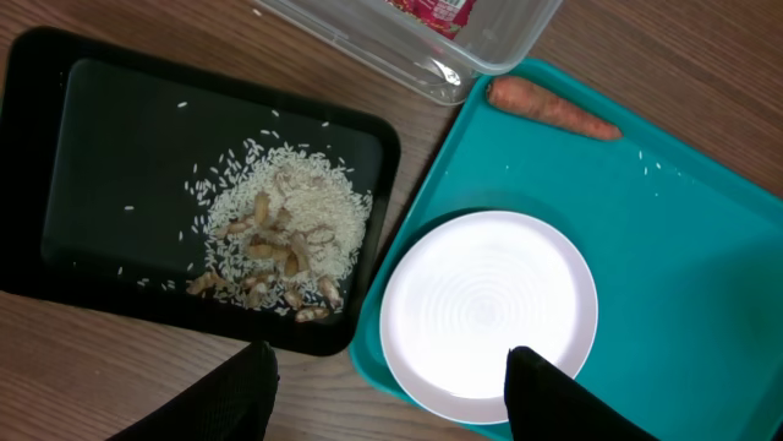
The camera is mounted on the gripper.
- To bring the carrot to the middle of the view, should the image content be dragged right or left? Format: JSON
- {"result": "left"}
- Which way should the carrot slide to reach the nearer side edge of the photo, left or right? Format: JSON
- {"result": "right"}
